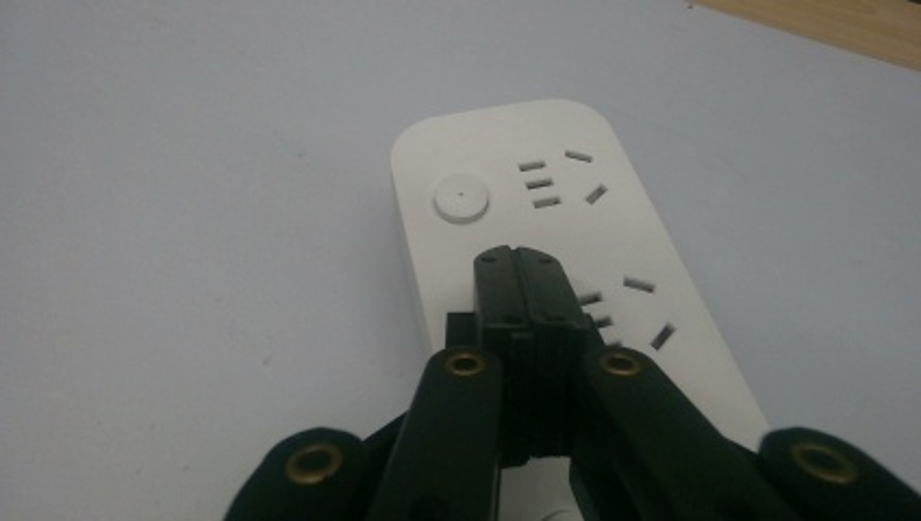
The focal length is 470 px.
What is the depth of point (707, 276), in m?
0.15
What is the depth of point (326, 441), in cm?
5.6
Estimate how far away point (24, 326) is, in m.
0.14
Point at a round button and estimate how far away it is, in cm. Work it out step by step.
Location: (461, 200)
Edge pixels: (433, 198), (487, 198)
Span in pixels = 487 − 433 = 54 px
Actual span ≈ 1.4 cm
Distance = focal length × actual span / span in pixels = 470 × 1.4 / 54 = 12.2 cm
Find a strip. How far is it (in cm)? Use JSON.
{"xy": [494, 163], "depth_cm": 13.1}
